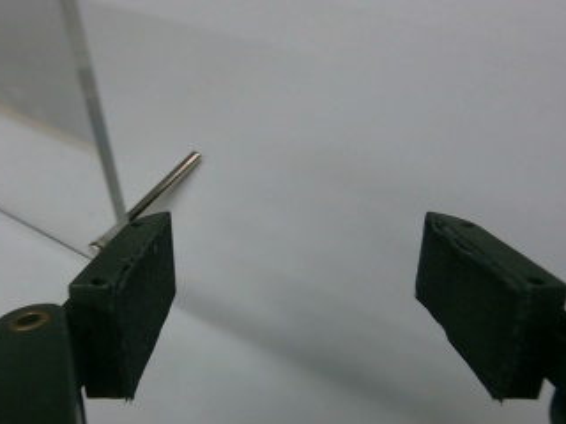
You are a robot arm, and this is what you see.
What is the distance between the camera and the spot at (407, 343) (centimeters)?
Approximately 14.4 cm.
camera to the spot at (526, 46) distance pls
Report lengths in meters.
About 0.252 m from the camera.
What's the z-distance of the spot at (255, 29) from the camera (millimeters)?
Around 258 mm.
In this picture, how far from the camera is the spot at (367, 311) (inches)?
It's about 5.9 in away.
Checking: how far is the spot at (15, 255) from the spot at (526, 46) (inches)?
That's roughly 12.3 in.
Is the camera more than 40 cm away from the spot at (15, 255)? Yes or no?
No.
